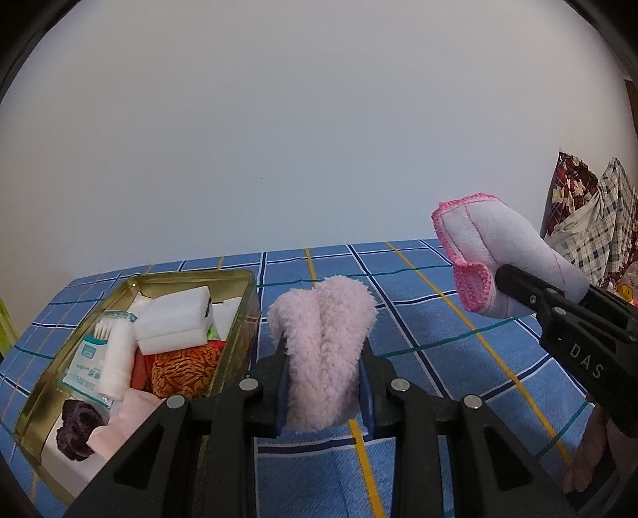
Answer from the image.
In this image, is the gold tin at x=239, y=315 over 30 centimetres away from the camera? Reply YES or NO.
NO
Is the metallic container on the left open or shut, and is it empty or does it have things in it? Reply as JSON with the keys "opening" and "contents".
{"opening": "open", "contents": "has things in it"}
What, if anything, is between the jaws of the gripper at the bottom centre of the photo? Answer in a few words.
a fluffy pale pink cloth
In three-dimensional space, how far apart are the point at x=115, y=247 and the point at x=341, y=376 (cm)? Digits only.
55.4
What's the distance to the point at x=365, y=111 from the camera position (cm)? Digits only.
35.7
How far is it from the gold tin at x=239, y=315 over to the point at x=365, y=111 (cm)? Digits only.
38.6
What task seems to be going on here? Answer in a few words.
sorting or packing soft items
